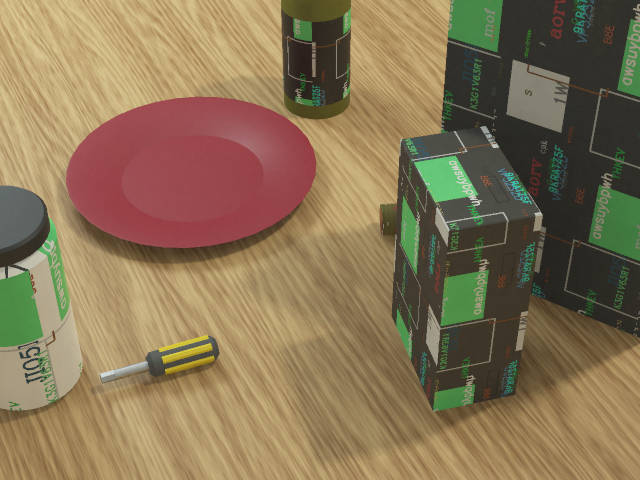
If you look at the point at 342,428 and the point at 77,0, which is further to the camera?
the point at 77,0

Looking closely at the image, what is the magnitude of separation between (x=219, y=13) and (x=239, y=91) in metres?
0.152

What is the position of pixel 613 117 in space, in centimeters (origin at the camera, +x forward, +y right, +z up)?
(76.6, 19.4, 8.1)

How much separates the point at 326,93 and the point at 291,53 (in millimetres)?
50

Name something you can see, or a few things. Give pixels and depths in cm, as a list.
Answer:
- box [462, 265]: 72.3 cm

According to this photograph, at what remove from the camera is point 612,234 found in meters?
0.821

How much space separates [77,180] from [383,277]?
0.916 feet

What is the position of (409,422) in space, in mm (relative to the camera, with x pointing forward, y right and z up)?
(802, 62, -126)

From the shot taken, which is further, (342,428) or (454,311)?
(342,428)

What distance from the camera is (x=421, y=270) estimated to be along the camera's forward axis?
30.55 inches

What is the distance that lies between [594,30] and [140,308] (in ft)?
1.293

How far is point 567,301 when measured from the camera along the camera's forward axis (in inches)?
34.71

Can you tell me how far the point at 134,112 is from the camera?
1065 millimetres

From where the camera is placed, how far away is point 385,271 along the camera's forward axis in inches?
36.23

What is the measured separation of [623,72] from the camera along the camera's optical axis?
2.437ft

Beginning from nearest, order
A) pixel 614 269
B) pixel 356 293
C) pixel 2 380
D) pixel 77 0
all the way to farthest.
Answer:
pixel 2 380
pixel 614 269
pixel 356 293
pixel 77 0

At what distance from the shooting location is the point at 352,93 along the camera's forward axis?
3.652ft

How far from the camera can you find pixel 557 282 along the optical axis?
87.6 centimetres
